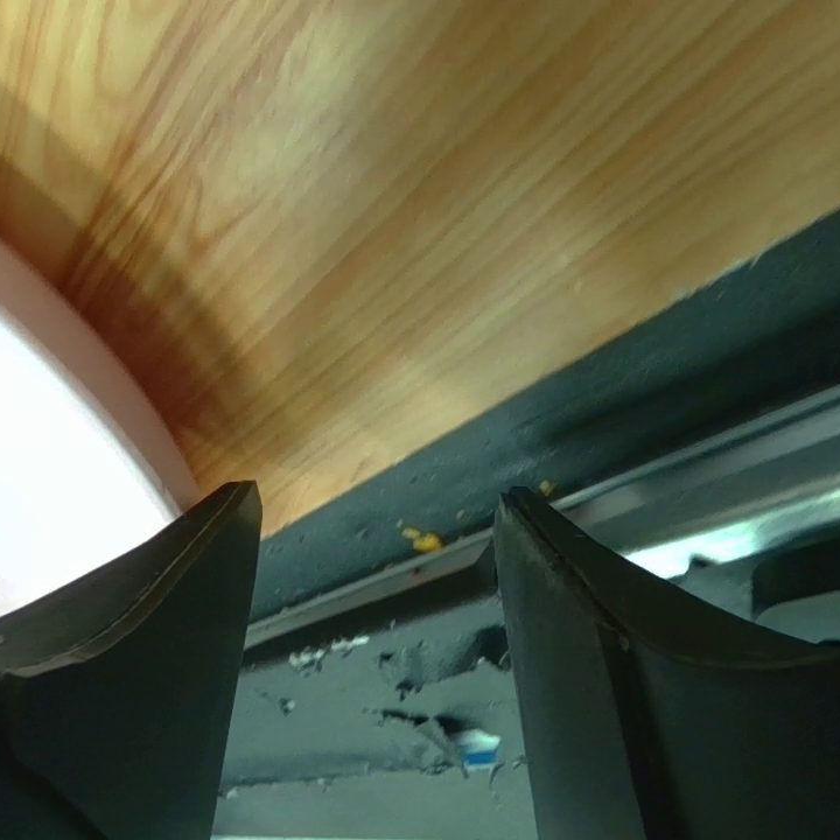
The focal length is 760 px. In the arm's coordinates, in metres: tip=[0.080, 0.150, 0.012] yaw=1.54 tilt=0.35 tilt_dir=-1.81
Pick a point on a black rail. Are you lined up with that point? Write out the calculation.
Black rail: pixel (376, 543)
Where the gripper would land: (378, 493)
Offset right in the picture ≈ -0.007 m
Offset up in the picture ≈ -0.044 m
Picture right, in the arm's axes = (cos(yaw), sin(yaw)) = (cos(1.54), sin(1.54)) = (0.031, 1.000)
Picture up, in the arm's axes = (-sin(yaw), cos(yaw)) = (-1.000, 0.031)
Move = offset right * picture right + offset up * picture up = -0.007 * (0.031, 1.000) + (-0.044) * (-1.000, 0.031) = (0.044, -0.008) m
New position = tip + move = (0.080, 0.150) + (0.044, -0.008) = (0.124, 0.142) m
Length of the move = sqrt(0.044^2 + (-0.008)^2) = 0.045 m
Lined up (within 0.02 m)? 0.045 >= 0.02, so no
